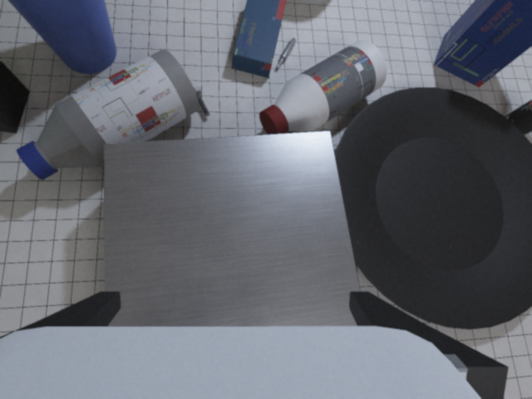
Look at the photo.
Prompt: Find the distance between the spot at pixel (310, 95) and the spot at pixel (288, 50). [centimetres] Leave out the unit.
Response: 10

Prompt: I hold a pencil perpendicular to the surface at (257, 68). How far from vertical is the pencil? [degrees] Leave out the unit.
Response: 90

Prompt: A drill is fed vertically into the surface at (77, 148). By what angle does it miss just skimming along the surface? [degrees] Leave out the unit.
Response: 37

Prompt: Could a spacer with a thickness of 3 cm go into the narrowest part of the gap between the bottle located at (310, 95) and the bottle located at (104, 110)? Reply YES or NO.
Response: YES

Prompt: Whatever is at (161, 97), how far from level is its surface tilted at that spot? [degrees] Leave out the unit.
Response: 39

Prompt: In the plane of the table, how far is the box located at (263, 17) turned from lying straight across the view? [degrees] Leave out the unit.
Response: 79

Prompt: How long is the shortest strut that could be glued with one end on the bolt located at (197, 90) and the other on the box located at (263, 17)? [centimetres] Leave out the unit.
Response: 4

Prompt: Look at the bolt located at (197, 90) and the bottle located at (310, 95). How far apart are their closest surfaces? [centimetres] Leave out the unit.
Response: 5

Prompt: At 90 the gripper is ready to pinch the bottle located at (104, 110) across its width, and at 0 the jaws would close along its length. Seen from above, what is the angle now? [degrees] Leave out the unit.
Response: 38

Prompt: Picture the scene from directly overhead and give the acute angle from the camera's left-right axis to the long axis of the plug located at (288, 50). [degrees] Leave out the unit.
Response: 63

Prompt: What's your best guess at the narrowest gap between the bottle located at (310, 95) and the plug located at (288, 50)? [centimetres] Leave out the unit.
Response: 3

